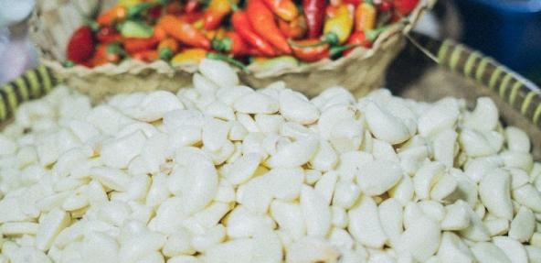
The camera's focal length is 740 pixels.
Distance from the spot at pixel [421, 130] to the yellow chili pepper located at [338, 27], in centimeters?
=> The distance is about 12.2 cm.
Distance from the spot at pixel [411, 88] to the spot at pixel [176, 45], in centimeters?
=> The distance is about 17.4 cm.
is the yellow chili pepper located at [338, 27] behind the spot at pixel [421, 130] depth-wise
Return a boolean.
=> True
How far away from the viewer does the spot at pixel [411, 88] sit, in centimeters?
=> It's roughly 53.9 cm from the lens.
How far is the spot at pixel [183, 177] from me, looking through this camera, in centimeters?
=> Somewhere near 38.3 cm.
